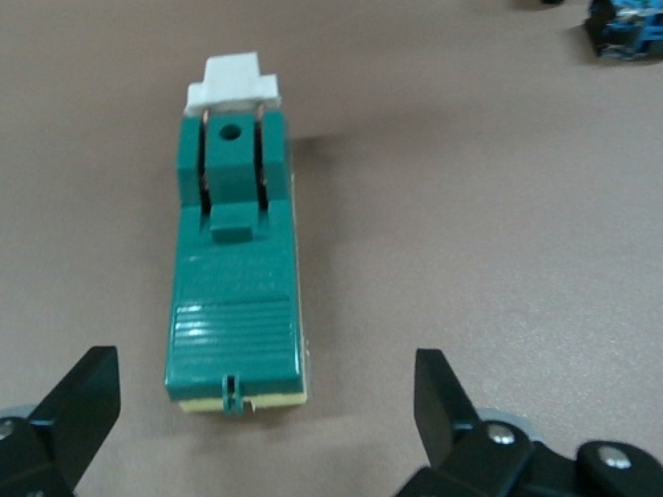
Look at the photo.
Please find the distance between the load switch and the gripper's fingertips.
1.7in.
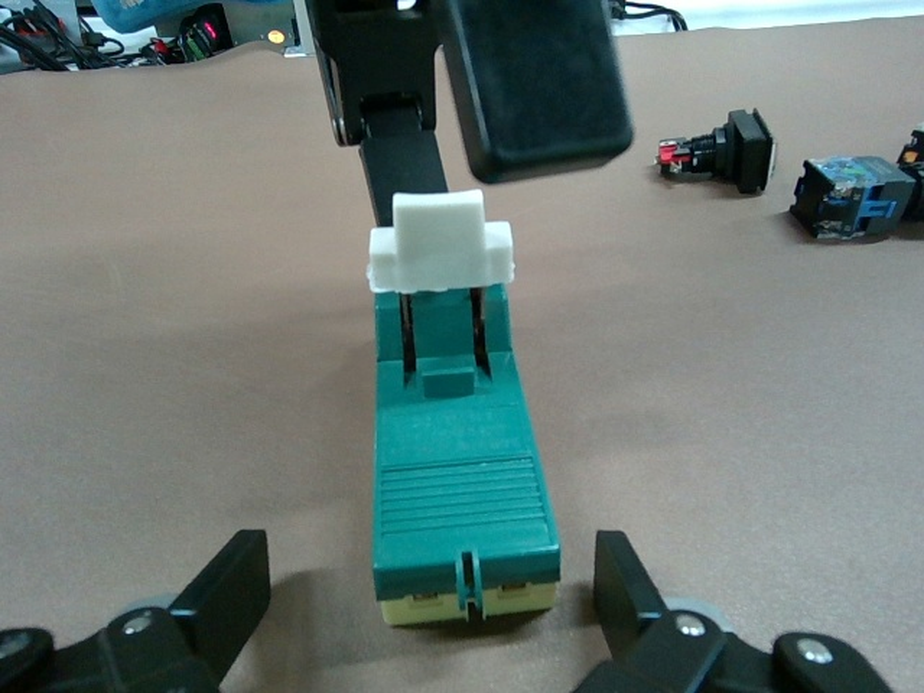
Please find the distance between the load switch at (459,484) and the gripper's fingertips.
1.5in.
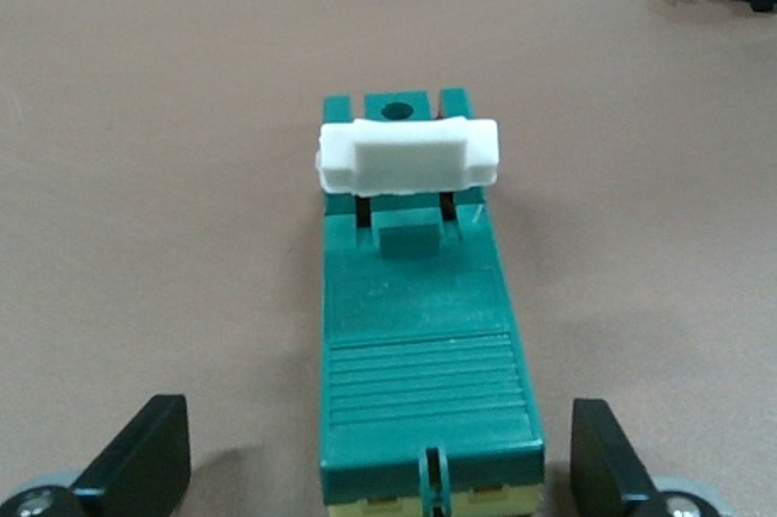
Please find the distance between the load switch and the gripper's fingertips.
1.5in.
